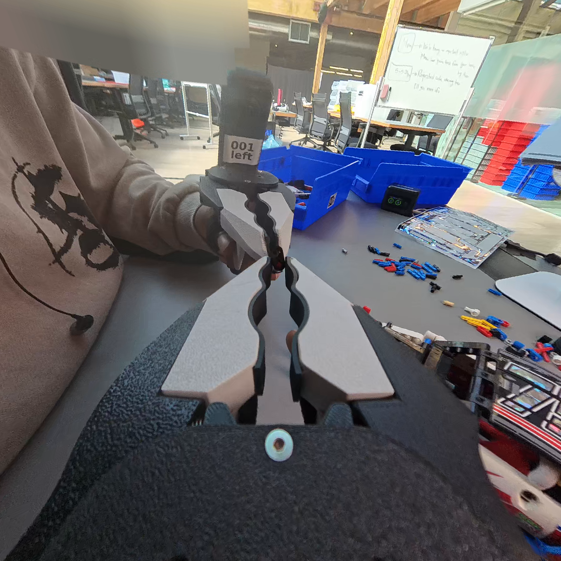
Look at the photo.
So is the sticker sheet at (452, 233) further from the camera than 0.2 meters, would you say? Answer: Yes
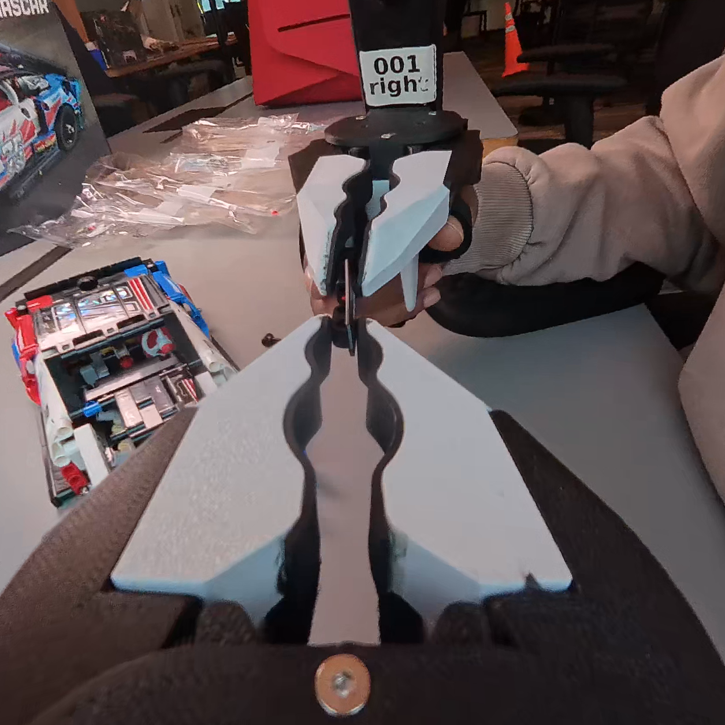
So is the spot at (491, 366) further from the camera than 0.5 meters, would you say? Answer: No
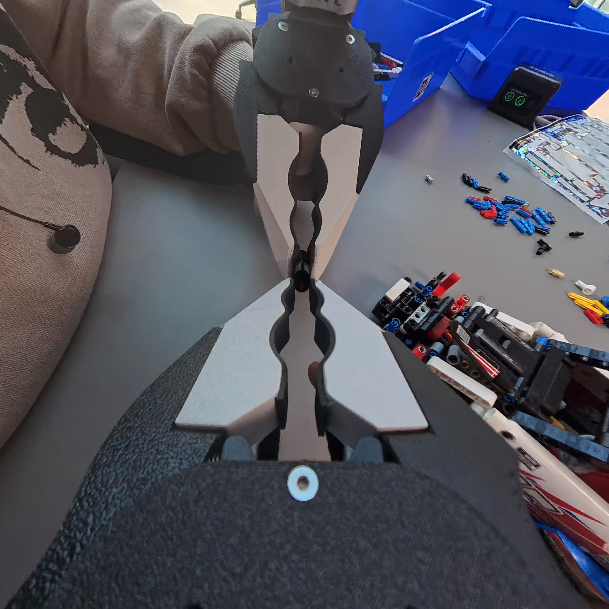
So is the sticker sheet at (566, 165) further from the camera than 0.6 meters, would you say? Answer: No
